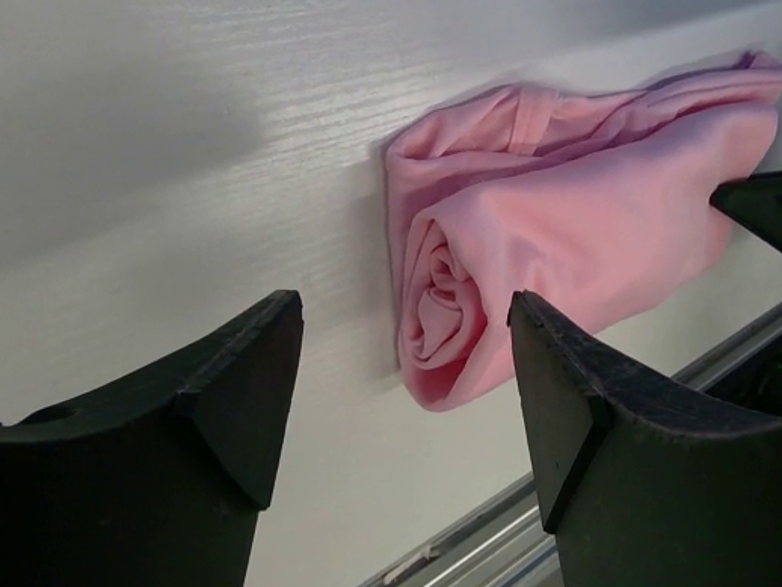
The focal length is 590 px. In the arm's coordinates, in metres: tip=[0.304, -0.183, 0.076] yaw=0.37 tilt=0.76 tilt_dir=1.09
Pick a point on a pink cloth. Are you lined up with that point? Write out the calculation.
Pink cloth: pixel (526, 187)
Where the gripper would land, going straight down: (297, 221)
Offset right in the picture ≈ 0.077 m
Offset up in the picture ≈ 0.005 m
Picture right, in the arm's axes = (cos(yaw), sin(yaw)) = (cos(0.37), sin(0.37)) = (0.932, 0.362)
Picture up, in the arm's axes = (-sin(yaw), cos(yaw)) = (-0.362, 0.932)
Move = offset right * picture right + offset up * picture up = 0.077 * (0.932, 0.362) + 0.005 * (-0.362, 0.932) = (0.070, 0.033) m
Goal = tip + move = (0.304, -0.183) + (0.070, 0.033) = (0.374, -0.150) m
Distance to move = sqrt(0.070^2 + 0.033^2) = 0.077 m
Lined up (within 0.02 m)? 0.077 >= 0.02, so no
